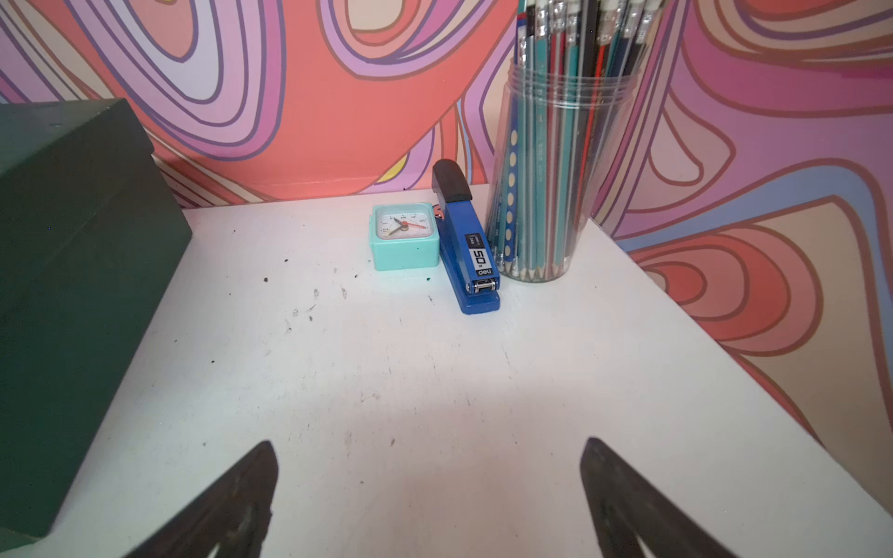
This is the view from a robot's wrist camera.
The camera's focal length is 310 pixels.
Which way, rightward or leftward in the camera's view, must the dark green shoebox be slid to knock into the blue stapler?
Answer: rightward
Does the dark green shoebox sit sideways between the blue stapler and the image's right edge?
Answer: no
